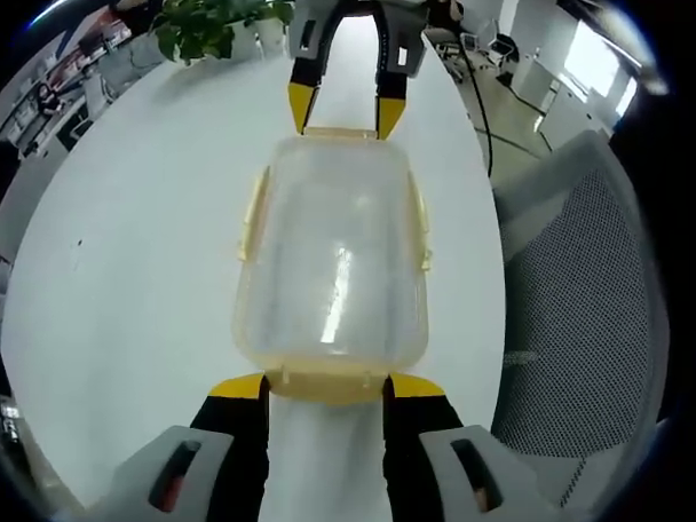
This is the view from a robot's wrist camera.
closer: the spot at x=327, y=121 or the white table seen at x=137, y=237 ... The white table seen at x=137, y=237.
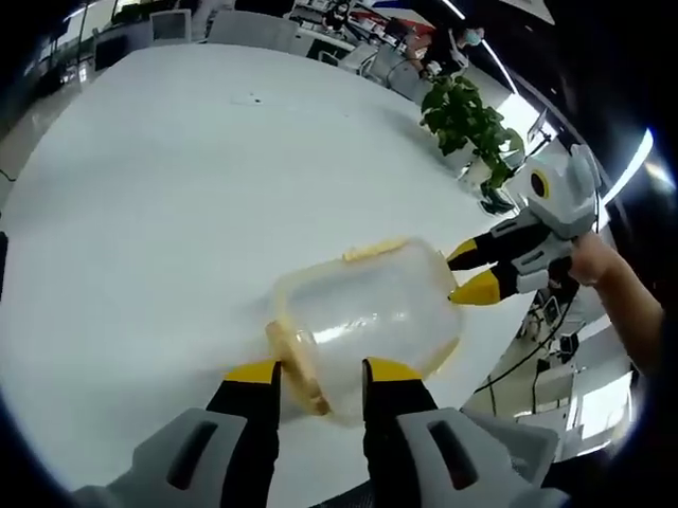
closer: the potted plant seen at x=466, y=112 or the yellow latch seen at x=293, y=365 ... The yellow latch.
